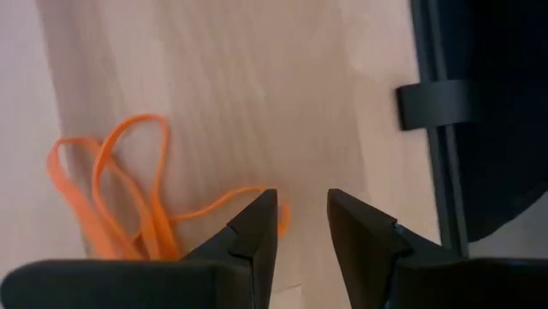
Prompt: Compared with the jaws, is the black rail at column 445, row 112 on the left or the right?
Response: Right

Prompt: How far forward, along the gripper's axis, is the black rail at column 445, row 112 from the tips of the jaws (centimeters)? Roughly is fine.
Response: Roughly 6 cm

